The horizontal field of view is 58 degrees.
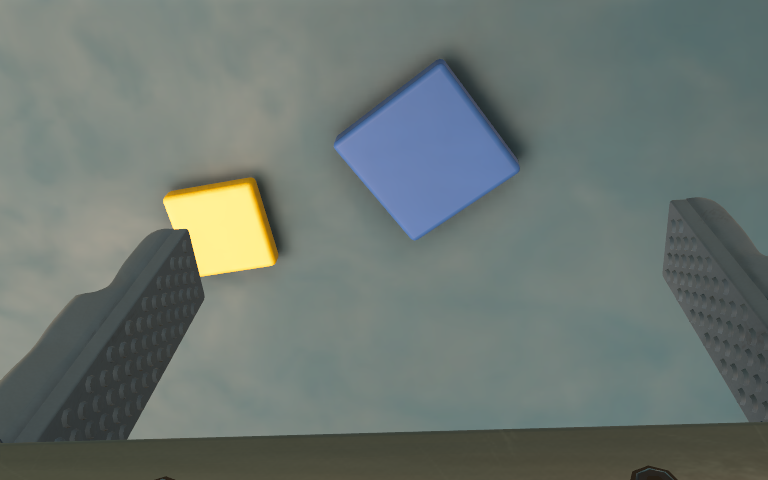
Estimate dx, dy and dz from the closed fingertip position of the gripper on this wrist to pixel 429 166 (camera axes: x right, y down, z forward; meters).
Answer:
(0.006, -0.027, 0.067)

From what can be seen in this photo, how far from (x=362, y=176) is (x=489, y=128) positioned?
0.149 feet

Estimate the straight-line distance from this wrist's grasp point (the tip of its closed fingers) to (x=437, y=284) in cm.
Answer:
10.1

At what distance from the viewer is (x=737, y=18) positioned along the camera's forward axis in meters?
0.213

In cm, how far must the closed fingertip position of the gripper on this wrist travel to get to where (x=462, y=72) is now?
8.6

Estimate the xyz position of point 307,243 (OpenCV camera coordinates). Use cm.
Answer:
(-2.9, 0.1, 25.8)

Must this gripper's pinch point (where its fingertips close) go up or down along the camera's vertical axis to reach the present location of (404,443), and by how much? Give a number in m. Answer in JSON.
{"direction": "down", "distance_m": 0.020}

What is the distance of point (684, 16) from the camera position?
0.701 feet

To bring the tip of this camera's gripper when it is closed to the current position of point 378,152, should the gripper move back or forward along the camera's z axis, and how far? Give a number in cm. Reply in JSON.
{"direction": "forward", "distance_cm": 6.6}

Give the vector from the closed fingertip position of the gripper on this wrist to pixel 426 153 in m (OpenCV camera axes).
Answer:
(0.005, -0.031, 0.065)

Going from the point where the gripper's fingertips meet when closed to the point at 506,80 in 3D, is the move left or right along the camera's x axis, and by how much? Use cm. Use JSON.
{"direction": "right", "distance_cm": 3.1}

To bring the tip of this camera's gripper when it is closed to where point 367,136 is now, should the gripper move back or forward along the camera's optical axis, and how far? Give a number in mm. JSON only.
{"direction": "forward", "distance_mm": 64}

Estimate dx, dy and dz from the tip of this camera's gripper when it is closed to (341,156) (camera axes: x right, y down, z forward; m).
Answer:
(-0.024, -0.031, 0.068)

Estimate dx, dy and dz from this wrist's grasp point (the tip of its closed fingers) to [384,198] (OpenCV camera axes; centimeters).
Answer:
(-0.9, -1.7, 7.4)

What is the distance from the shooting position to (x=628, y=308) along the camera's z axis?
0.263 metres

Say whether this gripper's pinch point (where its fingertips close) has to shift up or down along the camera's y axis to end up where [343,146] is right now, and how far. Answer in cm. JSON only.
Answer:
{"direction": "up", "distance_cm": 3.4}

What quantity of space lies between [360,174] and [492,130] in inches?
1.83

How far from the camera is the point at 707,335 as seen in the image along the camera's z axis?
0.440 feet

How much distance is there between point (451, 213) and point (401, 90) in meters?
0.046

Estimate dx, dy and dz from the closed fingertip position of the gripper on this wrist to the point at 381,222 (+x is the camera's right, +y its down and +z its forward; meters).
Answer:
(-0.010, -0.009, 0.089)
